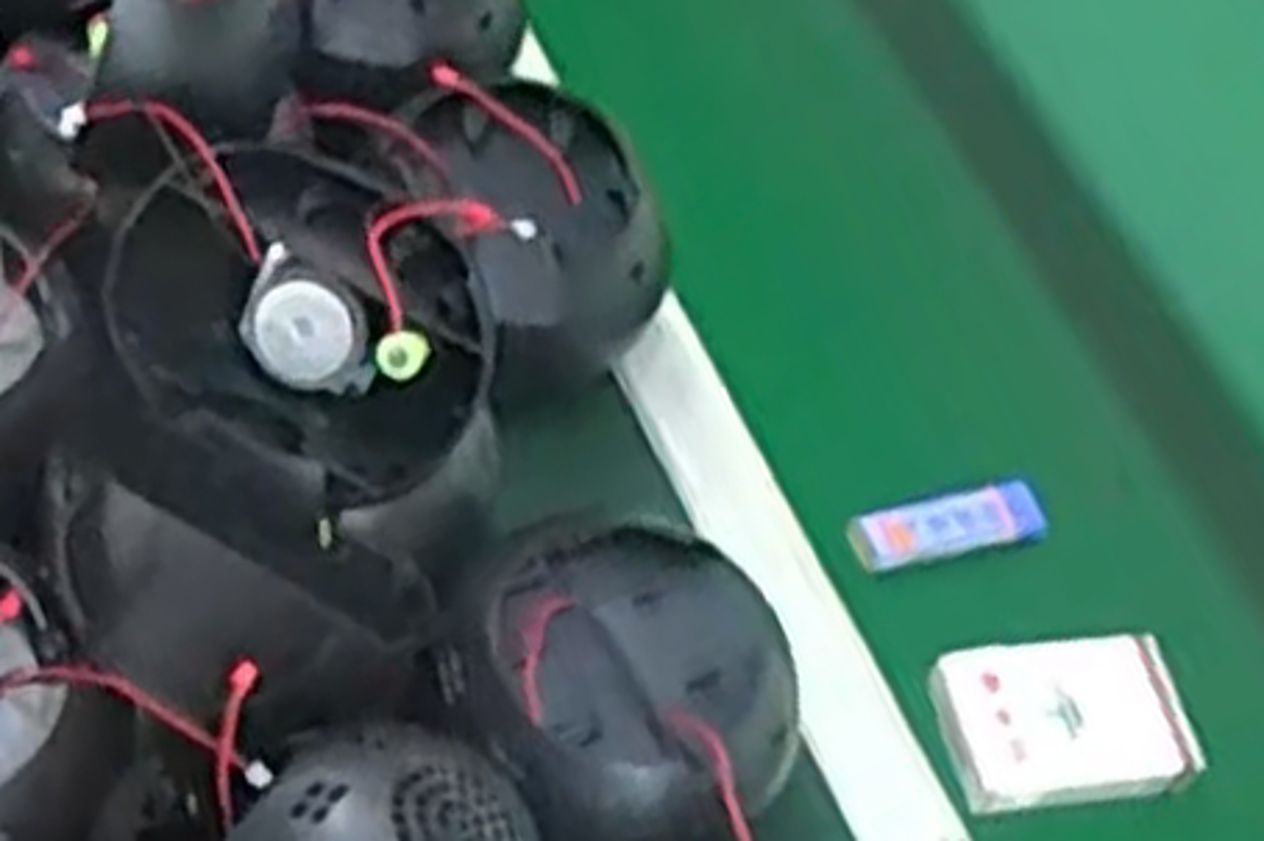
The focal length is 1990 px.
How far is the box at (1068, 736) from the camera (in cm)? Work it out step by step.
Endpoints: (943, 739), (1186, 709)
Physical span ≈ 9.4 cm
Span in pixels = √((1186 - 943)² + (739 - 709)²) = 245 px
Depth = focal length · physical span / span in pixels = 1990 · 9.4 / 245 = 76.4 cm
